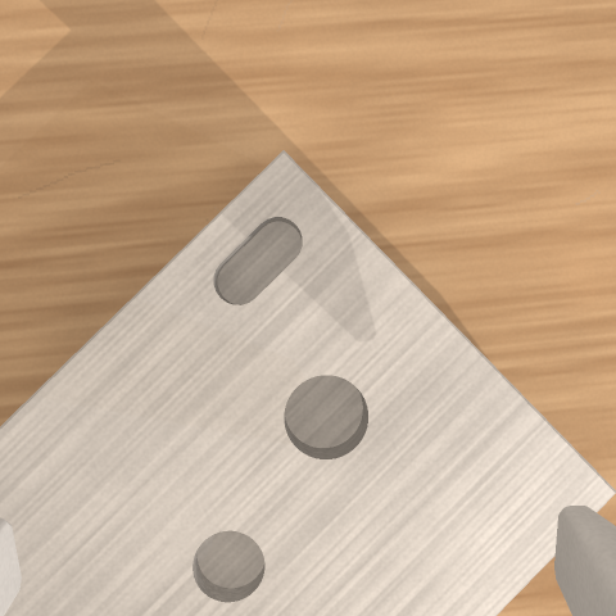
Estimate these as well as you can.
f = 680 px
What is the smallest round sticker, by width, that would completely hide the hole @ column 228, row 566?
~1.4 centimeters.
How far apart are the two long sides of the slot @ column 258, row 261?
~0.9 centimeters.
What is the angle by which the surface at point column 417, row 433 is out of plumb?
~90 degrees.
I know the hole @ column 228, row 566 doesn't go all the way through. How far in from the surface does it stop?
~0.6 centimeters.
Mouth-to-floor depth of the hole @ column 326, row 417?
~1.0 centimeters.
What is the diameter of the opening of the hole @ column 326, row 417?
~1.7 centimeters.
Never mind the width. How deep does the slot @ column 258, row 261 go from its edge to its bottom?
~0.8 centimeters.
